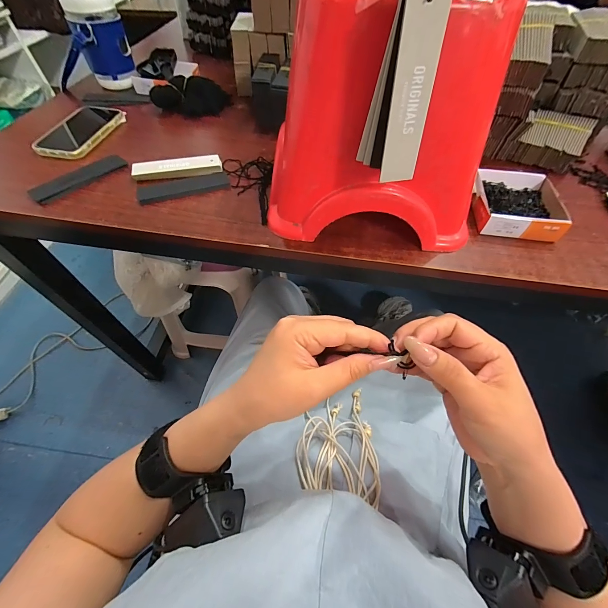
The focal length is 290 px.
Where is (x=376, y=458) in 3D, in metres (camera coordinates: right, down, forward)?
(0.075, 0.159, 0.304)

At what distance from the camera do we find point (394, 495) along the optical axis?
27.6cm

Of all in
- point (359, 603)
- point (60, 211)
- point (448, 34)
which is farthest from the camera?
point (60, 211)

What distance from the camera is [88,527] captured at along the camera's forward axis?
220 millimetres

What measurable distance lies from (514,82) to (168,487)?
0.64m

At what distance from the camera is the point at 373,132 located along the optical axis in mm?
264

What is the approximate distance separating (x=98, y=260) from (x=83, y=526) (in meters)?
1.49

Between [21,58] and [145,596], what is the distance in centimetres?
198.5

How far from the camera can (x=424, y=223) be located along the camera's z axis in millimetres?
344

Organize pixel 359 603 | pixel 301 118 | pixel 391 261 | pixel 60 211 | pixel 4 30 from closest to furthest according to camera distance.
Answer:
pixel 359 603, pixel 301 118, pixel 391 261, pixel 60 211, pixel 4 30

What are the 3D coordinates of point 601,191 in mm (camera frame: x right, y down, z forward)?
(454, -171, 449)

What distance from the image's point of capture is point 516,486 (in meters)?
0.19

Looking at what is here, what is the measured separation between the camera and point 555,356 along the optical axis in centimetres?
106.2

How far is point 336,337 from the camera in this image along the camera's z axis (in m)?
0.19

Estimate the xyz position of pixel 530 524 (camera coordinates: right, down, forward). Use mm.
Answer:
(152, 148, 198)

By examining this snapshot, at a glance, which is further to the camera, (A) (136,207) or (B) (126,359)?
(B) (126,359)

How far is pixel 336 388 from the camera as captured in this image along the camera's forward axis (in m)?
0.18

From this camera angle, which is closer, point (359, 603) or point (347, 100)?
point (359, 603)

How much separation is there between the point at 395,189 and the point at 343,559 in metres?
0.32

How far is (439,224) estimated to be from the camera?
35.6 cm

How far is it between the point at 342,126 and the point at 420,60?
3.49 inches

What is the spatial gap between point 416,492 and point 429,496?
0.02 meters

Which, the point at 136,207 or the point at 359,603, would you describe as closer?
the point at 359,603
